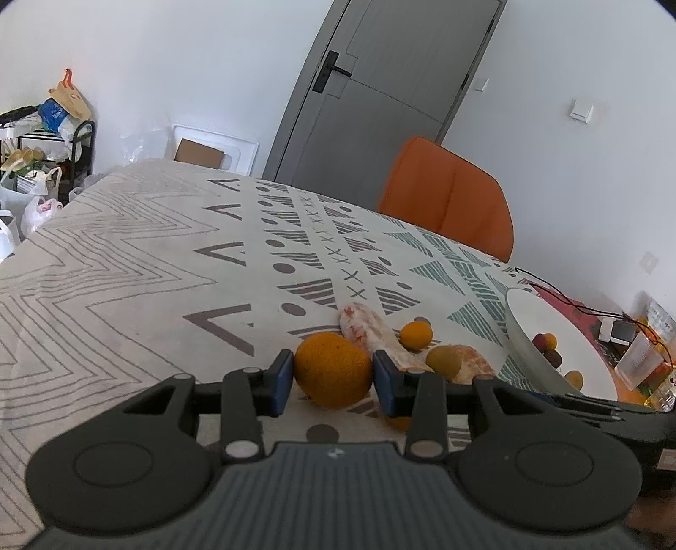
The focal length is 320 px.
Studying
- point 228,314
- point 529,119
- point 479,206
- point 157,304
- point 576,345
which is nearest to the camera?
point 157,304

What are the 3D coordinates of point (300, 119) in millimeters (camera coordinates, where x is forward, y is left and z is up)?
(1424, 175, 819)

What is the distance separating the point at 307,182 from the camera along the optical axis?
1628 millimetres

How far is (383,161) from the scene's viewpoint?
1.643 m

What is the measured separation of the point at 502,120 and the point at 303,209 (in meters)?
1.353

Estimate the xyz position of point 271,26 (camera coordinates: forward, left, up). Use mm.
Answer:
(1102, 303, 1220)

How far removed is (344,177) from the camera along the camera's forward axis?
1.653 meters

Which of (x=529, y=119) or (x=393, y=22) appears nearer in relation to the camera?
(x=529, y=119)

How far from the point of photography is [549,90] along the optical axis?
93.2 cm

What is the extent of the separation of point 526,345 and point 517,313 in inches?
3.84

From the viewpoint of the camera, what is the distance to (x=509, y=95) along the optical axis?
3.783ft

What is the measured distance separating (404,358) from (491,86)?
1703mm

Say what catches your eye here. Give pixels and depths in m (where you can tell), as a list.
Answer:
- large orange (333, 370): 0.132 m
- grey door (380, 97): 1.427 m
- plastic cup (638, 359)
- orange chair (448, 203): 0.820 m
- rack (90, 149): 1.169 m

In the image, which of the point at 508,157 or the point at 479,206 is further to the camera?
the point at 508,157

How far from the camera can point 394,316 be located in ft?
0.886

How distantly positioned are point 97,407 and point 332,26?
65.84 inches

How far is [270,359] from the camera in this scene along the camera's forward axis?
17.7cm

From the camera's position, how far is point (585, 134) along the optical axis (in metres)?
0.788
